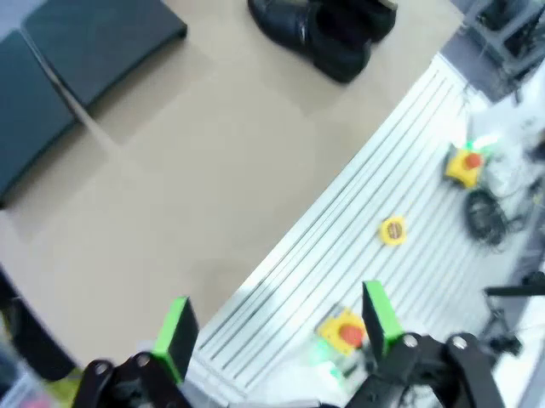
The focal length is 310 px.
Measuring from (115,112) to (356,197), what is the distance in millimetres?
508

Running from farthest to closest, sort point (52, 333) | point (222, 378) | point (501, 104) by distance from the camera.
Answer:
point (501, 104)
point (222, 378)
point (52, 333)

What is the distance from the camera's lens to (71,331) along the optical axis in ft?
1.294

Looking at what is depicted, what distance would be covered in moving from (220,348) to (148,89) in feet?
1.651

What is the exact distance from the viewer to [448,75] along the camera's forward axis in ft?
2.490

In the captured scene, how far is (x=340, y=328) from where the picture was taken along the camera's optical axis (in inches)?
21.63

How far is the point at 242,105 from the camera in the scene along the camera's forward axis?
1.626ft

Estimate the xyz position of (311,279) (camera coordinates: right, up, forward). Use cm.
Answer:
(7.8, -14.3, 61.8)

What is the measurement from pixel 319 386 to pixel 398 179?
0.481 metres

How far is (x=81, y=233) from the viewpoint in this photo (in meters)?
0.423

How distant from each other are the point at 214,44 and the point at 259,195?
0.292m

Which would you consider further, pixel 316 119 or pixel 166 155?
pixel 316 119

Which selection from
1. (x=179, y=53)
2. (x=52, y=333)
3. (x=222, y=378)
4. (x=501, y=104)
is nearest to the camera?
(x=52, y=333)

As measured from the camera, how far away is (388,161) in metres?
0.683

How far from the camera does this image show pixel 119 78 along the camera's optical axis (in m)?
0.410

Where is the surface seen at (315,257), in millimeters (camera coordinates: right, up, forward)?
(87, -99, 626)

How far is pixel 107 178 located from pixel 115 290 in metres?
0.176

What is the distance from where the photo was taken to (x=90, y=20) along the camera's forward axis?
379mm

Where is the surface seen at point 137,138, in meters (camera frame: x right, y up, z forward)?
(-0.219, 0.115, 0.460)

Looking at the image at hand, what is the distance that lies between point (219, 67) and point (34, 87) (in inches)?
12.59

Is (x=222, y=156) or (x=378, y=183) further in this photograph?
(x=378, y=183)

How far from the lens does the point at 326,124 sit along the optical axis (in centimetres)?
51.6

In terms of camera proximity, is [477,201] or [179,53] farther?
[477,201]
